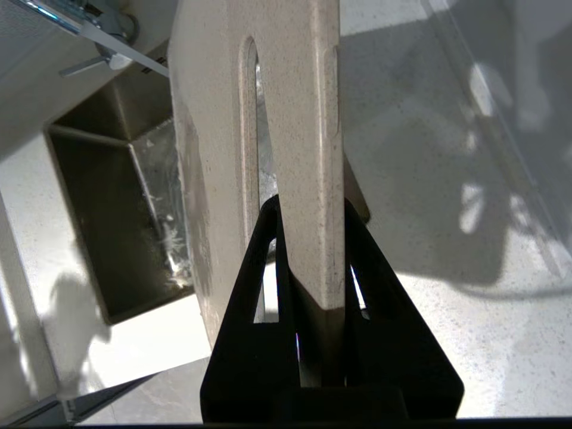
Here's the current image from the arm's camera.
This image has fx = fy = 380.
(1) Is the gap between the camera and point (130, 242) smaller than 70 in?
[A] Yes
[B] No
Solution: A
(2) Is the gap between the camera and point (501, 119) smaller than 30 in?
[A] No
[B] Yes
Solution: B
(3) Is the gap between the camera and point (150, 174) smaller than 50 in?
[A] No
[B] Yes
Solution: B
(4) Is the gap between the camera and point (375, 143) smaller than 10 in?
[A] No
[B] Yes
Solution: A
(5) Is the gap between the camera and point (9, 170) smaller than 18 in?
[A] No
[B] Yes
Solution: A
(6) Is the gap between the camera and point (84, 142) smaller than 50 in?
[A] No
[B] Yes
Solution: B
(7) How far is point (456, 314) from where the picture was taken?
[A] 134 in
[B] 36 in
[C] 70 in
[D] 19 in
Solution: D
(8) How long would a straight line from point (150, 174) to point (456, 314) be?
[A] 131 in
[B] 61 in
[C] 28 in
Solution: C
